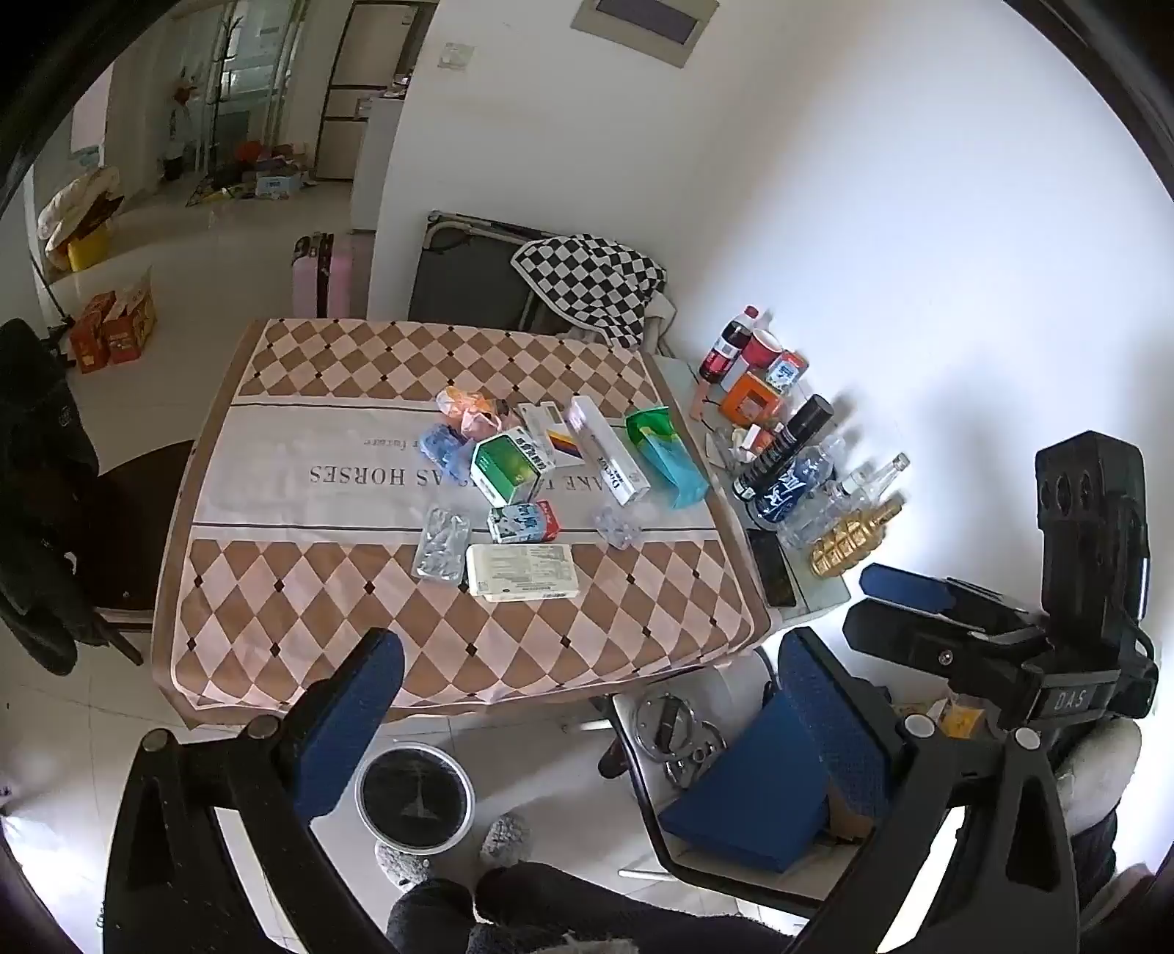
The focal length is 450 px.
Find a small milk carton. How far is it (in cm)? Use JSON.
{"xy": [523, 523], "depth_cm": 57.9}
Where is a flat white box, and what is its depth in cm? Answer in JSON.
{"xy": [523, 571], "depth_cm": 55.5}
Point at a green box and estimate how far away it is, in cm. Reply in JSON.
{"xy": [510, 467], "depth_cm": 56.8}
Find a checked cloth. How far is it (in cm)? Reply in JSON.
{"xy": [308, 610], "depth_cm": 43.7}
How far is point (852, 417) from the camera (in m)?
0.786
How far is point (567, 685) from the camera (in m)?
0.528
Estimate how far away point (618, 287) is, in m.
1.311
